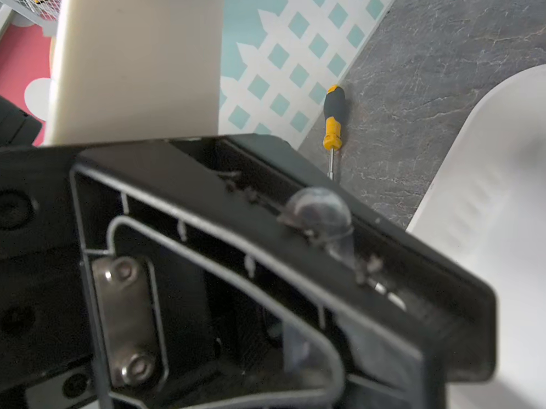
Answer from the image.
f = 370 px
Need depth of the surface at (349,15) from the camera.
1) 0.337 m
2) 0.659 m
2

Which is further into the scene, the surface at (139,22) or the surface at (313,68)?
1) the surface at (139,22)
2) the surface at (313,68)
2

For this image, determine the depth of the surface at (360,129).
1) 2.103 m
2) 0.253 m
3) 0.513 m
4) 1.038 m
3

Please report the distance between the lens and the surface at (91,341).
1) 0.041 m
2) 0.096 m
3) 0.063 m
2

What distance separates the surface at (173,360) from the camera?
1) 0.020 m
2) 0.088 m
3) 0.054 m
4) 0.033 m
2

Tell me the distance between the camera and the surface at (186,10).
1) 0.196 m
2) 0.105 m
2

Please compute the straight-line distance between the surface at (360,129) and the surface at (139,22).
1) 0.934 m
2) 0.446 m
2

